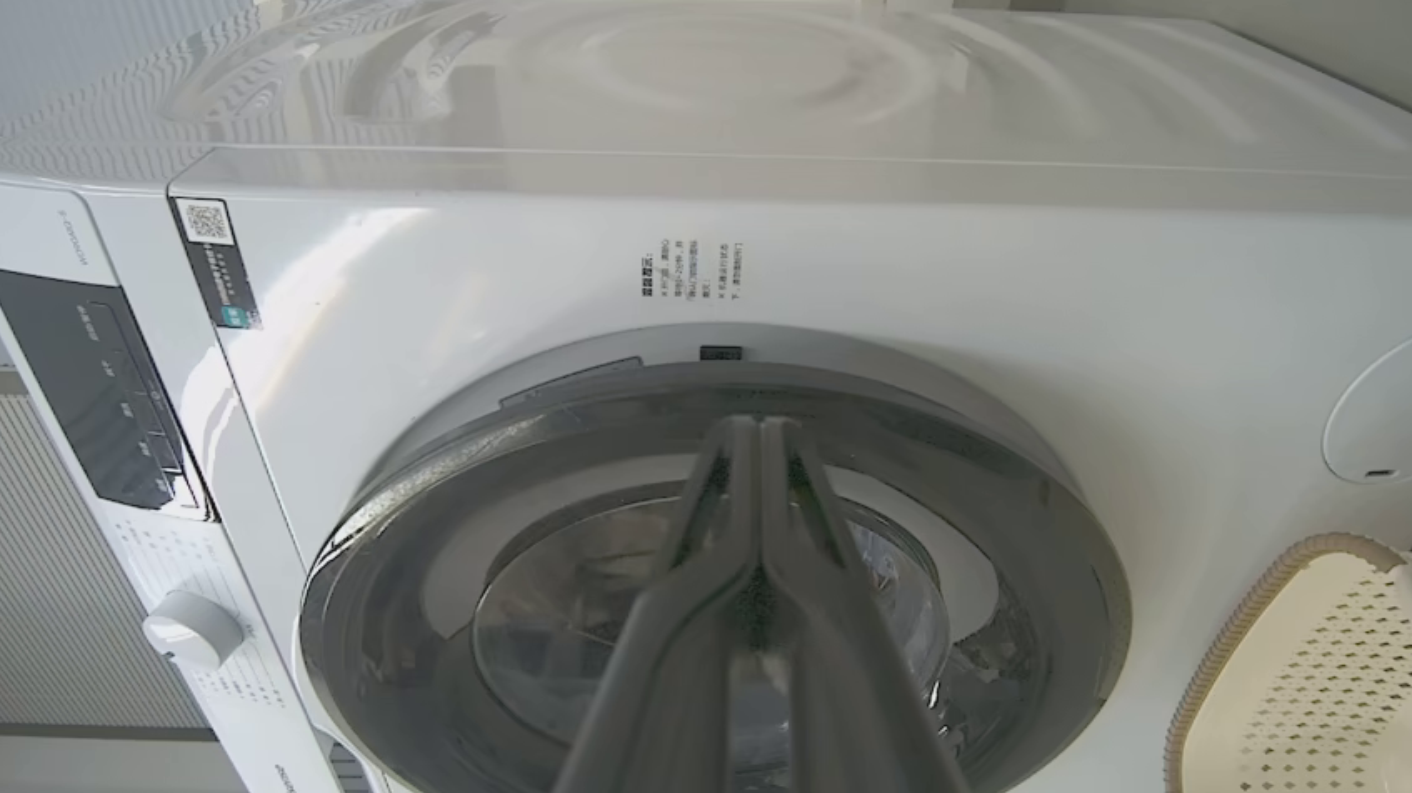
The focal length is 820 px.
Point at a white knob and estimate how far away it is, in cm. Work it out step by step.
Location: (189, 628)
Edge pixels: (160, 604), (227, 657)
Size in pixels = sqrt((227 - 160)**2 + (657 - 604)**2) = 85 px
Real size ~ 4.9 cm
Depth = focal length * real size / size in pixels = 820 * 4.9 / 85 = 47.3 cm
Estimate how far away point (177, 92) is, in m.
0.423
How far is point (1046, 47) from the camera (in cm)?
56.9
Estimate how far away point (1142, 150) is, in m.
0.401
